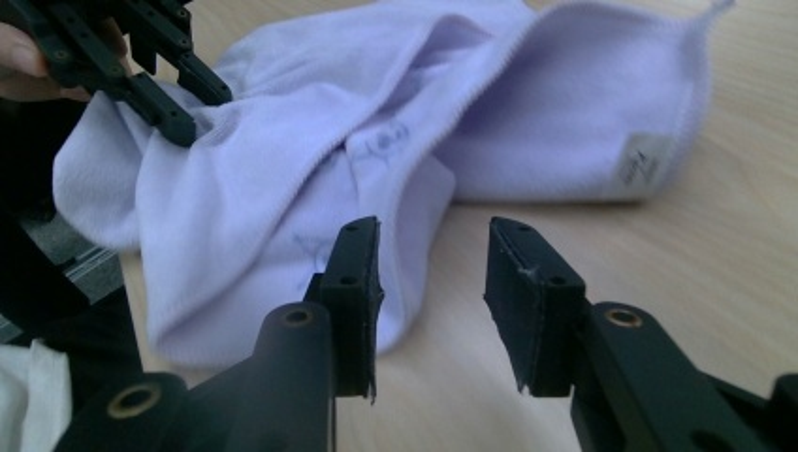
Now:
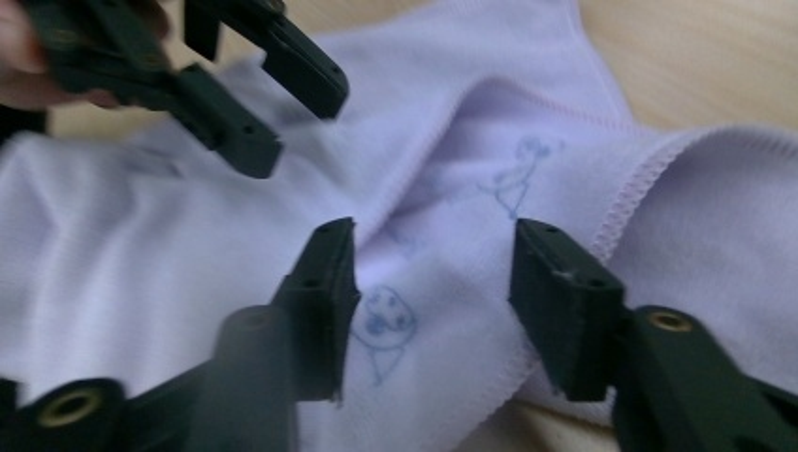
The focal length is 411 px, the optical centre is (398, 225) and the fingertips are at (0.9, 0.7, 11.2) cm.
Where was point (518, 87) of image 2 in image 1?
[473, 24]
